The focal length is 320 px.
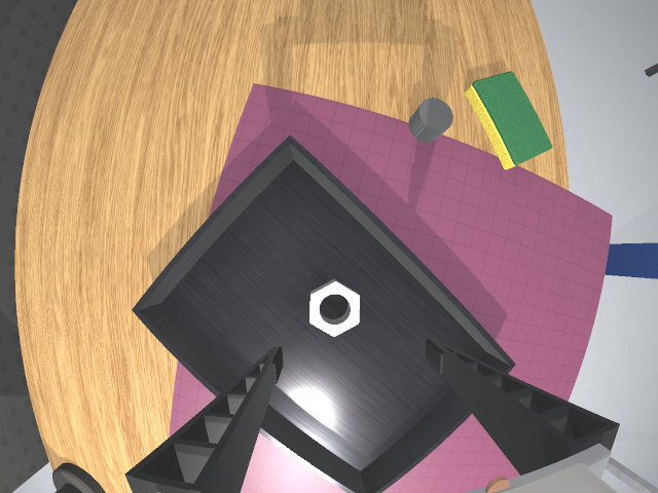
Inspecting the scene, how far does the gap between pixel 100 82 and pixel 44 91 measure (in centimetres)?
10.4

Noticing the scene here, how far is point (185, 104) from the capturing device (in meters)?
0.263

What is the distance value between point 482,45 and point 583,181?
144.5cm

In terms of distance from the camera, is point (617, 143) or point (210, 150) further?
point (617, 143)

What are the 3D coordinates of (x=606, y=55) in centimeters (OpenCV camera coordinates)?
(181.7, -125.0, 124.9)

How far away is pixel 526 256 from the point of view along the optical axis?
27.6cm

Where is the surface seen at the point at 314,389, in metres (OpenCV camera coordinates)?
(-0.013, 0.127, 0.262)

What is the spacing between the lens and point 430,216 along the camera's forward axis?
27.1 cm

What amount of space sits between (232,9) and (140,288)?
0.992 feet

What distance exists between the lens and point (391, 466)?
23.8 centimetres

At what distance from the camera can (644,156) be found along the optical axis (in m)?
1.249

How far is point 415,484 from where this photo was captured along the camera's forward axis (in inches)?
10.57

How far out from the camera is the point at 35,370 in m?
0.249

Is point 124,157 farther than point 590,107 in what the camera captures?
No

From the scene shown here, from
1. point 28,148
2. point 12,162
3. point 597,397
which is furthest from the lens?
point 597,397

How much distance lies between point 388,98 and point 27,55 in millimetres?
575

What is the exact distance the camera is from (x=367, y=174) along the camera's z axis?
26.9 cm

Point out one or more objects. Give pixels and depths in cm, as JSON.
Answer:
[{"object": "nut", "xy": [340, 321], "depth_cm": 24.8}, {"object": "cap", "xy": [431, 120], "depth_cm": 24.0}, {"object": "tray", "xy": [327, 383], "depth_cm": 26.2}, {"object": "sponge", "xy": [508, 118], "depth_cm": 25.1}]
